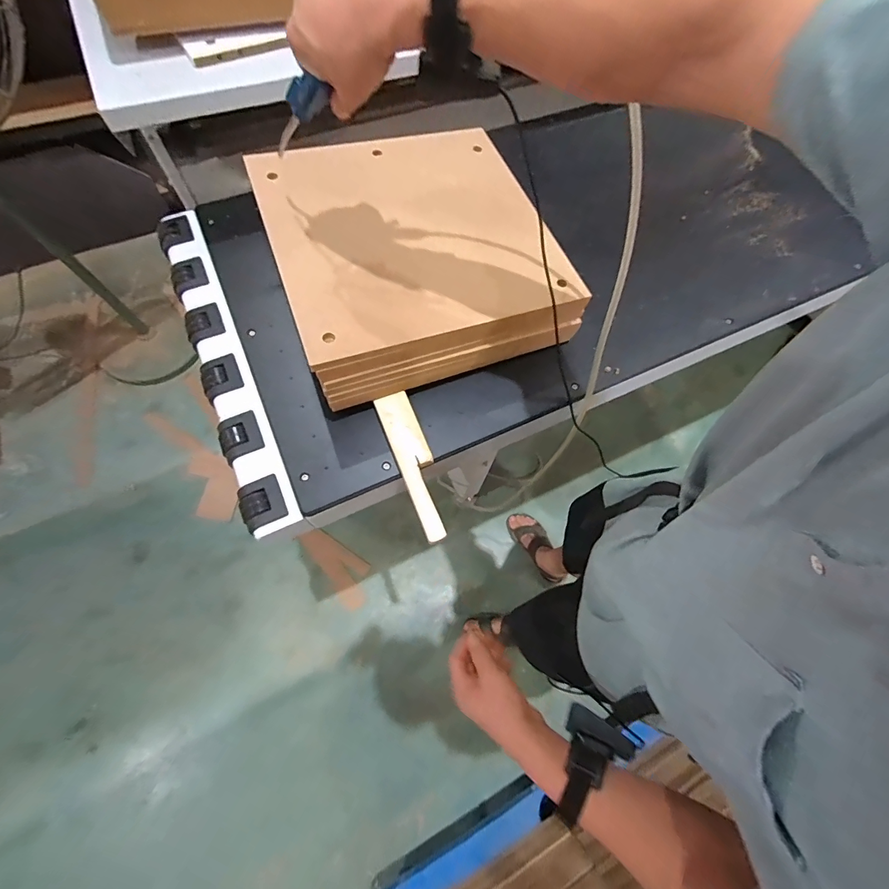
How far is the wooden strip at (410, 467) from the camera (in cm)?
52.7
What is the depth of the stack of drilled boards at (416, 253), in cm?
58.4
